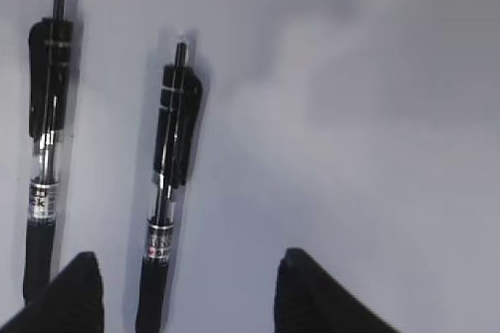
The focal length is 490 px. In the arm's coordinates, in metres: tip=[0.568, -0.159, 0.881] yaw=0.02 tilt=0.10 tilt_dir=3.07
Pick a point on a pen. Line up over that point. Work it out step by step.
Pen: pixel (180, 101)
Going straight down, the gripper lands at: (201, 138)
Gap right in the picture ≈ -0.009 m
Gap up in the picture ≈ 0.017 m
Picture right, in the arm's axes = (cos(yaw), sin(yaw)) = (cos(0.02), sin(0.02)) = (1.000, 0.020)
Picture up, in the arm's axes = (-sin(yaw), cos(yaw)) = (-0.020, 1.000)
Move = gap right * picture right + gap up * picture up = -0.009 * (1.000, 0.020) + 0.017 * (-0.020, 1.000) = (-0.009, 0.017) m
New position = tip + move = (0.568, -0.159) + (-0.009, 0.017) = (0.559, -0.142) m
Distance to move = sqrt((-0.009)^2 + 0.017^2) = 0.019 m
Lined up before moving (within 0.02 m)? 0.019 < 0.02, so yes
